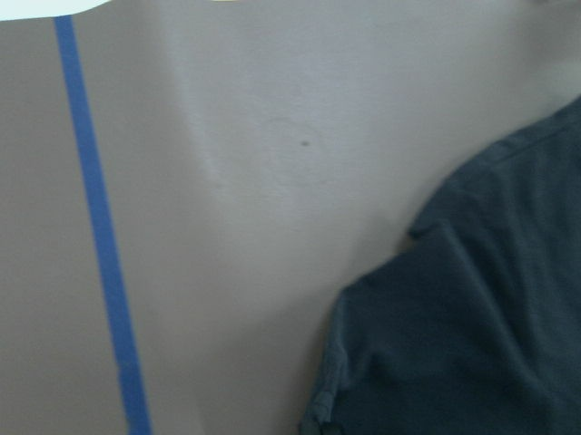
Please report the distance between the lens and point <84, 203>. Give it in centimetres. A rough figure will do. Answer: 23 cm
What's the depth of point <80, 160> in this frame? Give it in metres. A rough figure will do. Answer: 0.24 m
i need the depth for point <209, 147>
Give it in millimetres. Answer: 262 mm
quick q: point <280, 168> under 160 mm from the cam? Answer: nope
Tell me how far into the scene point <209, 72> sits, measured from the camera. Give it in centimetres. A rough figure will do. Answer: 28 cm
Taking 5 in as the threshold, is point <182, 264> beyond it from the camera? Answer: yep
